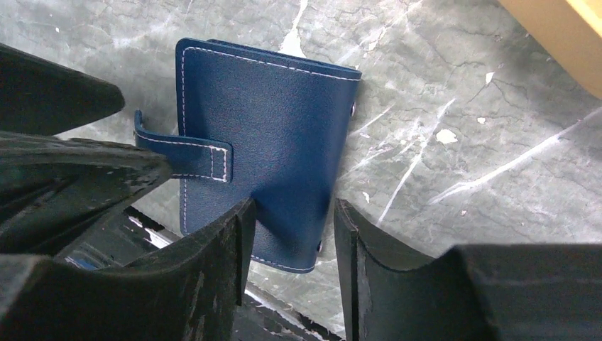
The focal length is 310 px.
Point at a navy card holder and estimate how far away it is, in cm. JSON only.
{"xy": [266, 101], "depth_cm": 12.9}
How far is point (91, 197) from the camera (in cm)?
10.5
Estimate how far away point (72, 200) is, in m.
0.101
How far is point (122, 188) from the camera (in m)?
0.112
